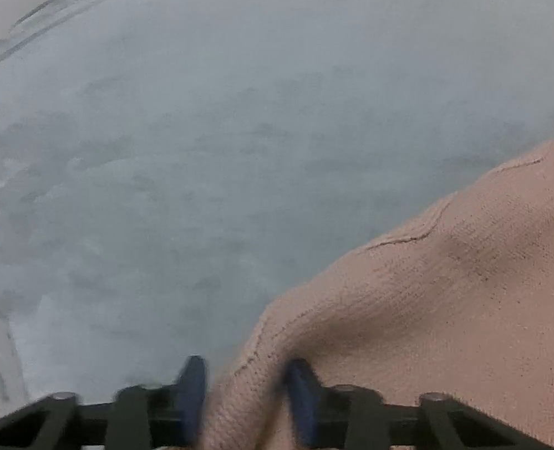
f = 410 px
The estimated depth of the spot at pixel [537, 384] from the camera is 5.7 inches.
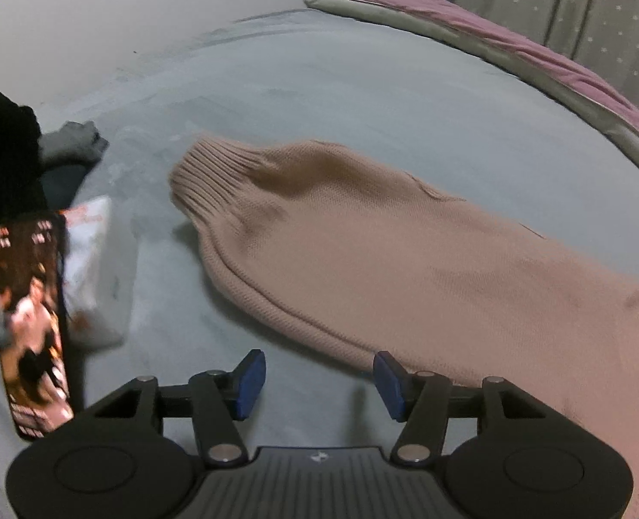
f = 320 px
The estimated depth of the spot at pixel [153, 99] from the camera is 15.3 inches.
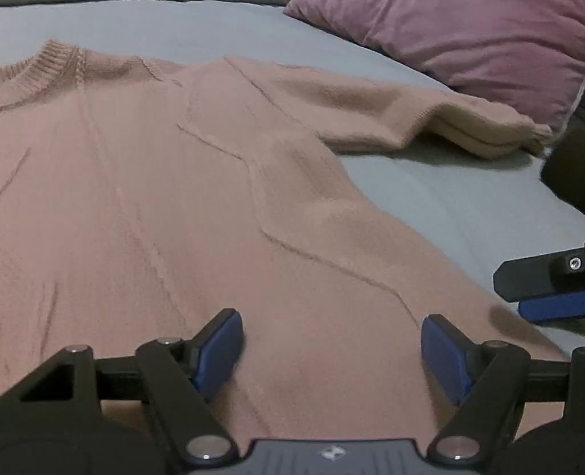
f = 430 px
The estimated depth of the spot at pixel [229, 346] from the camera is 5.2 inches.
